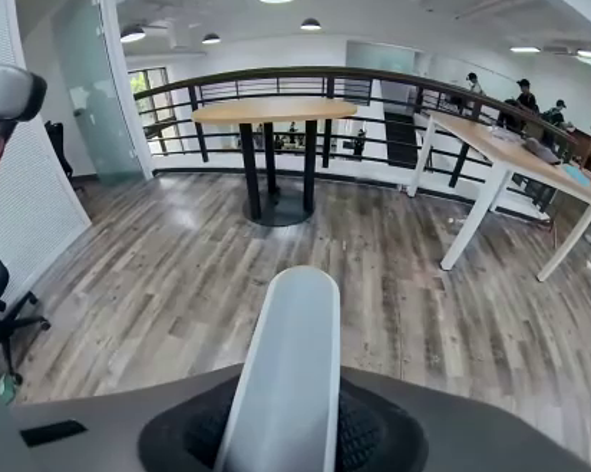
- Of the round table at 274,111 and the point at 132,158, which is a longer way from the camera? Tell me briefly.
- The point at 132,158, I'd say.
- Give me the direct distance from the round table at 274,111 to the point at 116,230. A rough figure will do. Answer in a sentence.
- They're about 1.6 meters apart.
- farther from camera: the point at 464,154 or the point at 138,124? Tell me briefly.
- Probably the point at 138,124.
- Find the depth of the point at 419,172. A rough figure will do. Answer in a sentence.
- That's 1.7 meters.
